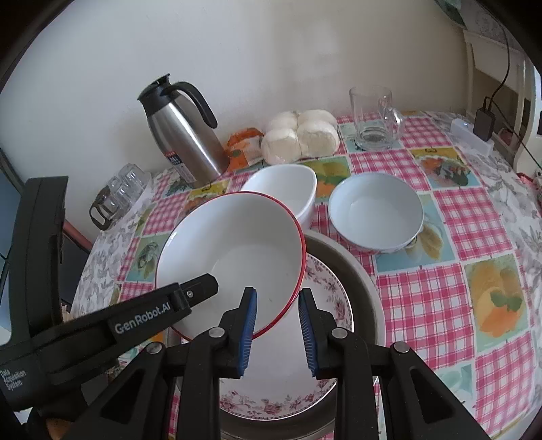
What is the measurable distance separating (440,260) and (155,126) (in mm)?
547

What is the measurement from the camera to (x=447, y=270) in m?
0.19

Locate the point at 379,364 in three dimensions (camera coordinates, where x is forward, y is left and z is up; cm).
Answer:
(6.2, -4.0, -4.9)

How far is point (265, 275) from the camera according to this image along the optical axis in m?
0.17

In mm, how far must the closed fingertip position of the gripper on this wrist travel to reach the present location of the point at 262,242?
63

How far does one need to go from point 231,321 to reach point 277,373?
0.12 meters

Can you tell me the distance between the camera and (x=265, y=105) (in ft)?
1.58

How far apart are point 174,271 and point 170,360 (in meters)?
0.10

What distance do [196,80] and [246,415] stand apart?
0.67 meters

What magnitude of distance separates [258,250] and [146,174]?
0.66 m

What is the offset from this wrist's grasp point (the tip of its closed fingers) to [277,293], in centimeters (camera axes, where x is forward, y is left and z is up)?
(2.9, -0.1, -0.6)

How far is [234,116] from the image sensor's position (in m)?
0.51

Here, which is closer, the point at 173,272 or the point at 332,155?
the point at 173,272

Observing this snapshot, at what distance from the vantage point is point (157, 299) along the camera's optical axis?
0.09 m

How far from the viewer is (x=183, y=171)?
0.43 m

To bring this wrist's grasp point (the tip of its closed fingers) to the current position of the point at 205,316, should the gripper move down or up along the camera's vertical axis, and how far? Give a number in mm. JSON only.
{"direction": "down", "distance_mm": 26}

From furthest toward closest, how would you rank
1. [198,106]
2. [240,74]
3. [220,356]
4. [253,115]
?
[253,115]
[240,74]
[198,106]
[220,356]

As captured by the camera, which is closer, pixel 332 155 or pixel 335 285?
pixel 335 285

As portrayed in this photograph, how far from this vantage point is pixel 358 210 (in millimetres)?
249

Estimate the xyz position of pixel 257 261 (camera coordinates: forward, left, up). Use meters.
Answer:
(0.181, 0.015, -0.020)

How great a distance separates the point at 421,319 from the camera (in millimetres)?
176

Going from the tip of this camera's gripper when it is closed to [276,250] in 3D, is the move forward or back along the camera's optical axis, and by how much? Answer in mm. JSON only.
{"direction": "forward", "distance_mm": 43}

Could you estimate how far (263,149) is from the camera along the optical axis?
1.204 ft

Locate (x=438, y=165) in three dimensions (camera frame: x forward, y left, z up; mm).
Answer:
(271, -295, 132)

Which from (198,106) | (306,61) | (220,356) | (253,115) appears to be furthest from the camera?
(253,115)

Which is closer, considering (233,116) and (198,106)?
(198,106)

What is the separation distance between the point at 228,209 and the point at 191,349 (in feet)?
0.41
